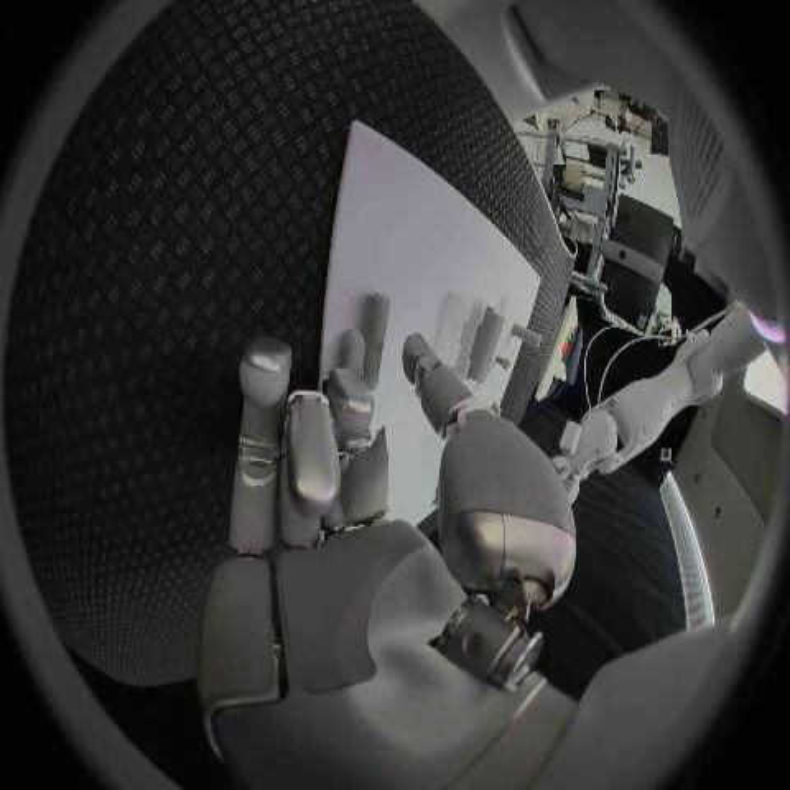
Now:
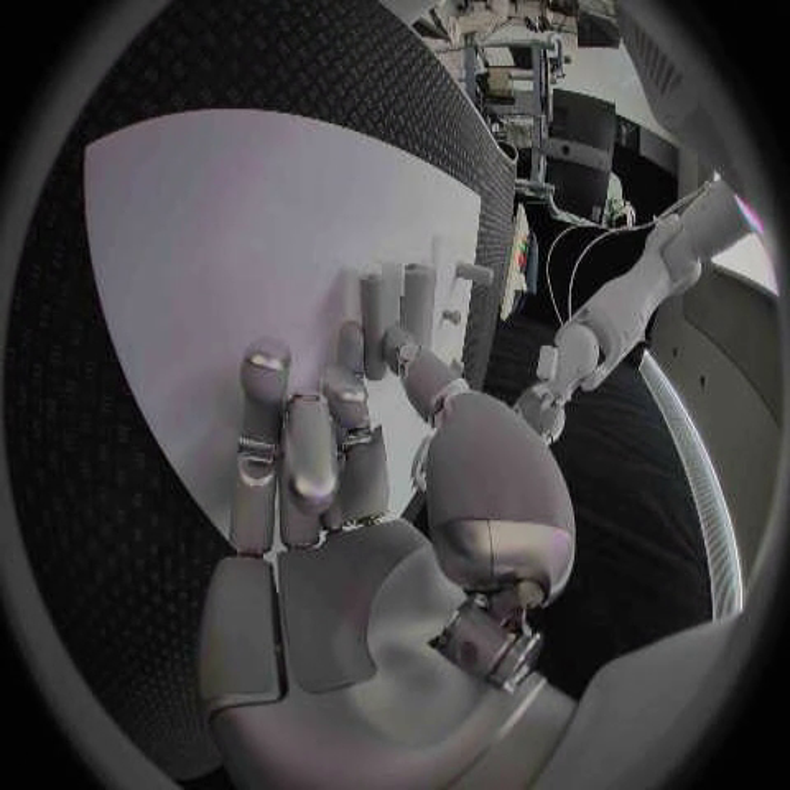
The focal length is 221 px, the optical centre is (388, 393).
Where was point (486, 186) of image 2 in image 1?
[545, 269]
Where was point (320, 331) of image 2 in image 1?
[428, 323]
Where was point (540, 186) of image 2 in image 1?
[594, 284]
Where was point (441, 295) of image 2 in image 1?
[498, 343]
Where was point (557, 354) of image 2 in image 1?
[580, 431]
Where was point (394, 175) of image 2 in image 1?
[489, 243]
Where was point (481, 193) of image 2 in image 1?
[540, 274]
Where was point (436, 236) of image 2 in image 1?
[505, 296]
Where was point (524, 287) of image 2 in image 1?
[563, 376]
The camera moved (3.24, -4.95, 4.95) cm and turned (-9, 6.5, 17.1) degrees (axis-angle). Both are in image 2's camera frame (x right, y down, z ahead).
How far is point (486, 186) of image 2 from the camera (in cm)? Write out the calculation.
Same point in image 1: (545, 269)
Lens distortion: too large to triangulate
Estimated depth ~ 27.4 cm
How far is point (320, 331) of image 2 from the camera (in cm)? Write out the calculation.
Same point in image 1: (428, 323)
Lens distortion: too large to triangulate
Estimated depth ~ 11.7 cm
